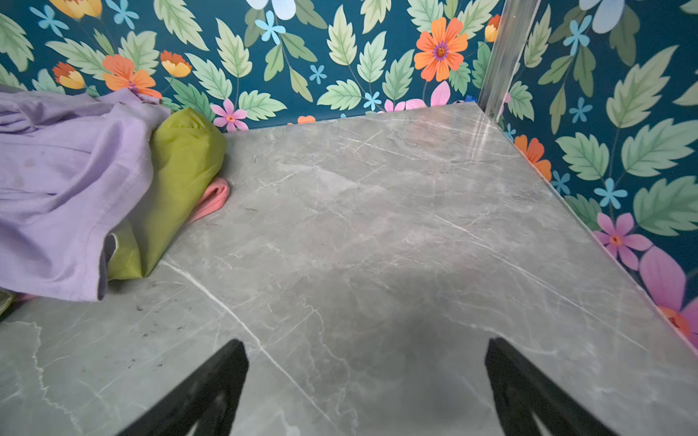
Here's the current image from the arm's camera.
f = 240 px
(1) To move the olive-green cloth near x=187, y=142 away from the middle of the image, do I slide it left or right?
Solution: left
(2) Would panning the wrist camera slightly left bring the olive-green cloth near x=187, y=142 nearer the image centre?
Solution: yes
